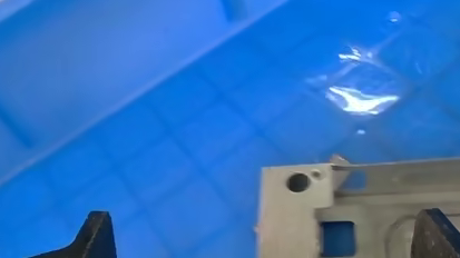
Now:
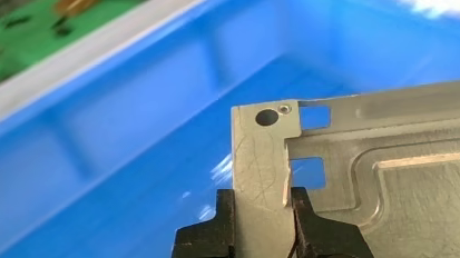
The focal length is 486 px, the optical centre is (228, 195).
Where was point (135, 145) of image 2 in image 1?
out of view
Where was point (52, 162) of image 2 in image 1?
[174, 1]
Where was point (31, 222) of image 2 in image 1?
[145, 78]
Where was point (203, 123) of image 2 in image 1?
out of view
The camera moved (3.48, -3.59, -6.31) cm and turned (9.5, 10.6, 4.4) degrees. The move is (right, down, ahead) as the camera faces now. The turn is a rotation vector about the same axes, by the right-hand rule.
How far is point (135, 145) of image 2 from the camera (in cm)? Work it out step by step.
Same point in image 1: out of view, so can't triangulate
Depth by eye ≈ 37.9 cm
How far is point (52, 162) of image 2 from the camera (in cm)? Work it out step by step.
Same point in image 1: (174, 1)
Lens distortion: small
With the camera's turn undone = (174, 1) rotated by (-9.5, -10.6, -4.4) degrees = (73, 92)
Shift in y = 92 - 162 = -70 px
Pixels from centre = 92 - 195 = -103 px
Depth = (focal length * move down - pixels from centre * move ahead) / shift = (486 * (-3.59) - (-103) * (-6.31)) / (-70) = (-1744.74 - 649.93) / (-70) = -2394.67 / (-70) = 34.2 cm
